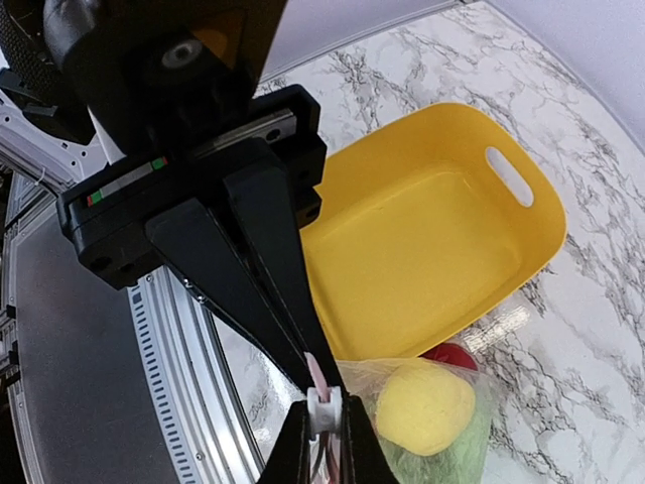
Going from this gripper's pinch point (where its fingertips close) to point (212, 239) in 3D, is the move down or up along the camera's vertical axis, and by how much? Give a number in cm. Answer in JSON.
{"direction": "up", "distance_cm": 5.2}

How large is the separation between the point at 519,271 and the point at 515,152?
137mm

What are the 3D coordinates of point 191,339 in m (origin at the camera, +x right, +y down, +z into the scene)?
(-0.168, 0.138, 0.446)

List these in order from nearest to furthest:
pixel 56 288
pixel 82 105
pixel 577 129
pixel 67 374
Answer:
pixel 82 105
pixel 577 129
pixel 67 374
pixel 56 288

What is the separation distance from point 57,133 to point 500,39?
0.675m

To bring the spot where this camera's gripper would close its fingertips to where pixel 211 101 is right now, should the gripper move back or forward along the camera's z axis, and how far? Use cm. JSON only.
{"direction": "back", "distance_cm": 3.0}

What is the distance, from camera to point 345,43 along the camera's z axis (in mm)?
582

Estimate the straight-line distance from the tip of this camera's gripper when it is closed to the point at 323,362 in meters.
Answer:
0.016

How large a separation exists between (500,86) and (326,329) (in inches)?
18.10

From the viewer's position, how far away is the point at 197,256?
0.310ft

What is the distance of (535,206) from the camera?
31.6cm

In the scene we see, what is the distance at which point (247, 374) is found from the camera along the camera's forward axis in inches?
16.17

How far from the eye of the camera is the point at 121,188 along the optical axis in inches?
3.76

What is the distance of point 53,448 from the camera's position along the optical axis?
1.422ft

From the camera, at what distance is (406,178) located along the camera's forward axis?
17.21 inches

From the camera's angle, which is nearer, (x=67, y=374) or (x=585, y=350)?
(x=585, y=350)

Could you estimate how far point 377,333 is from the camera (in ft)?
1.274

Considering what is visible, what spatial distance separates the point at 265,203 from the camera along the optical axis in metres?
0.102

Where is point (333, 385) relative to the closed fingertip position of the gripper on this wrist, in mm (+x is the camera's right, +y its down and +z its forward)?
(5, -8, 4)

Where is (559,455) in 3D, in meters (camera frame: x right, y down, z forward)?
(0.288, 0.253, 0.281)

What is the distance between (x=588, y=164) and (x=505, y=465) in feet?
1.374

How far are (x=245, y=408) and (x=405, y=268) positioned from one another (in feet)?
0.866

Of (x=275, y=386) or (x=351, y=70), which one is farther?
(x=351, y=70)

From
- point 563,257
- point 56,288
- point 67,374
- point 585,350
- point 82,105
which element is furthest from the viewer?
point 56,288

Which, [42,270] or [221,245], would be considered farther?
[42,270]

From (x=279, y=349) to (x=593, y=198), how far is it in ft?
1.614

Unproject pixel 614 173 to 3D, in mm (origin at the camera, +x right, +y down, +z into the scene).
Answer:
(443, -96, 373)
